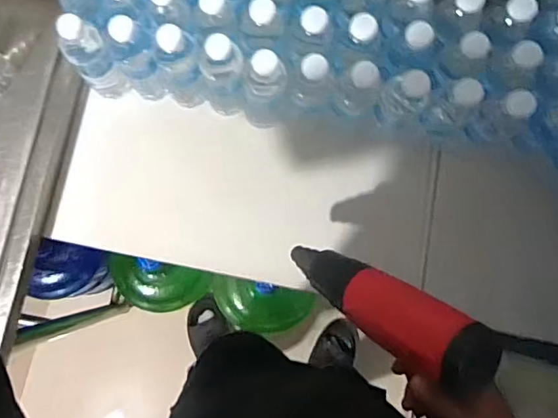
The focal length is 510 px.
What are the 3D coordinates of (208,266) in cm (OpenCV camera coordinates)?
(-10.8, 8.5, 77.8)

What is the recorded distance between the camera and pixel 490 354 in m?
0.505

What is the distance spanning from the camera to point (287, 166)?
77.8 centimetres

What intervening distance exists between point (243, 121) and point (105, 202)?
0.250 metres

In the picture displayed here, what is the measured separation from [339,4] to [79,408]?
1398 mm

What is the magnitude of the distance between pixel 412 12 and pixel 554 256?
44.5cm

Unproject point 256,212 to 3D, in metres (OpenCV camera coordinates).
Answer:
(-0.036, 0.004, 0.781)

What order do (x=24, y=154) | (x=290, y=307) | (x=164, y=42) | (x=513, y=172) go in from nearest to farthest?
(x=164, y=42)
(x=24, y=154)
(x=513, y=172)
(x=290, y=307)

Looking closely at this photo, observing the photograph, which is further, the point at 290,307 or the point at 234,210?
the point at 290,307

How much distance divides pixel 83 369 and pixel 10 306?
3.080 feet

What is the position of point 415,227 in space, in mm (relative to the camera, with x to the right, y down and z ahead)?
(202, 25, 783)

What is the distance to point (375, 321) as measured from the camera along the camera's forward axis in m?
0.534

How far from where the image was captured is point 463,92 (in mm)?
615

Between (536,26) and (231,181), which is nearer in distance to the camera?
(536,26)

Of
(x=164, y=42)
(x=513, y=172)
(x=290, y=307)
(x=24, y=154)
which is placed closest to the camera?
(x=164, y=42)

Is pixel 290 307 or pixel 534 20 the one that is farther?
pixel 290 307

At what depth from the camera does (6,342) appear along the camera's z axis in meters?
0.710

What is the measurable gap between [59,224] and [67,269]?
48.0 centimetres

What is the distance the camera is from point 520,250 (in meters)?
0.883

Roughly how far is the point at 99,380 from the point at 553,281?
4.204ft

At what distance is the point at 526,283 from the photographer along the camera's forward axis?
2.908 feet

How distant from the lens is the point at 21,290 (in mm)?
712

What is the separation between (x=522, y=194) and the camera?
86.2 cm
